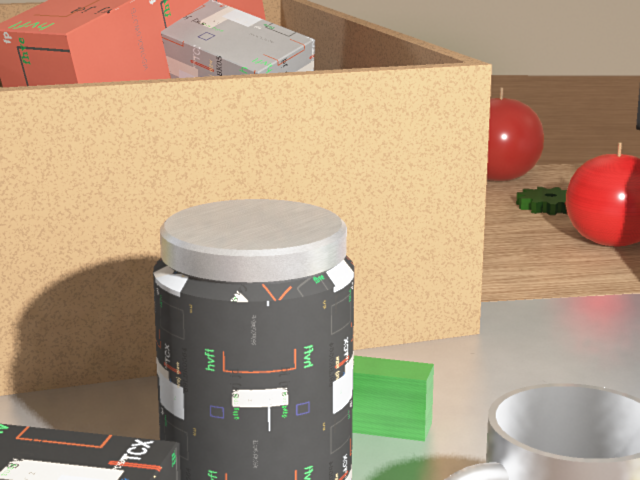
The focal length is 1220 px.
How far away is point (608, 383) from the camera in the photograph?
69.9 centimetres

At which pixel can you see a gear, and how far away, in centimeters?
(542, 200), 103.1 centimeters

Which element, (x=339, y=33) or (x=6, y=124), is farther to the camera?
(x=339, y=33)

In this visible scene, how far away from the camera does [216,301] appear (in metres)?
0.494

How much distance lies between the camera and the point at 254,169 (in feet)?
2.264

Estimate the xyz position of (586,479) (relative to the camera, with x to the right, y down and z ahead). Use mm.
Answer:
(95, 85, 434)

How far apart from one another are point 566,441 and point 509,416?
3.2 cm

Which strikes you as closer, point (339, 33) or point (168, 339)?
point (168, 339)

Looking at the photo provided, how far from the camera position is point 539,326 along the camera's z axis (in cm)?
78.3

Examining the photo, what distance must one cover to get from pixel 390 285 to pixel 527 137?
39.9 centimetres

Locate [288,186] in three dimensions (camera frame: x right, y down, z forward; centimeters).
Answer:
(-1.8, -3.1, 70.0)

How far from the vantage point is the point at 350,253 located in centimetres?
72.5

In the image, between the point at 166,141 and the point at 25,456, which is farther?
the point at 166,141

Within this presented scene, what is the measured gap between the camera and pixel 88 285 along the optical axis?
67.8 cm

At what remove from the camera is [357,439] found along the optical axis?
0.631 m

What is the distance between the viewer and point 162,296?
513 mm

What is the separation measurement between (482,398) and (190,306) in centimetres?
23.7
